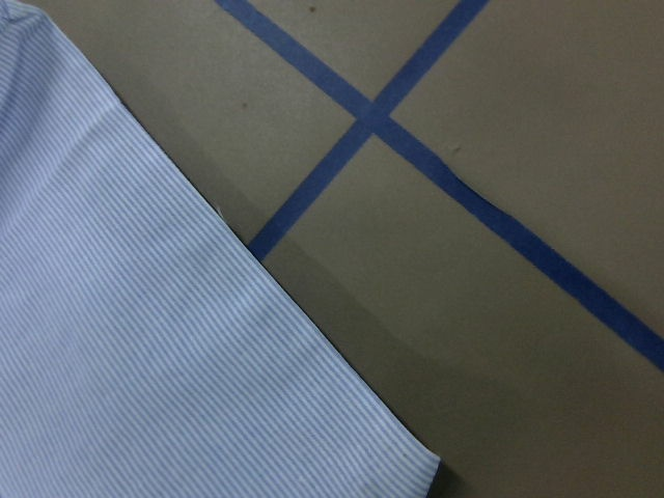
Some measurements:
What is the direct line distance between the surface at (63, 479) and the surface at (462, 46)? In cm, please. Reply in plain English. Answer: The Euclidean distance from the surface at (63, 479) to the surface at (462, 46) measures 26.2 centimeters.
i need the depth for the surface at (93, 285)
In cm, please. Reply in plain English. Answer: The distance between the lens and the surface at (93, 285) is 22.6 centimeters.
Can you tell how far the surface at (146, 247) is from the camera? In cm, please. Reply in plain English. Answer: The distance between the lens and the surface at (146, 247) is 22.1 centimeters.
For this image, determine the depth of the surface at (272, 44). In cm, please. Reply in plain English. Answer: The surface at (272, 44) sits 22.7 centimeters from the camera.
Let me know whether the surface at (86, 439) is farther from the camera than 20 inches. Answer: No
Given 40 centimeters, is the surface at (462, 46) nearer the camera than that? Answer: Yes
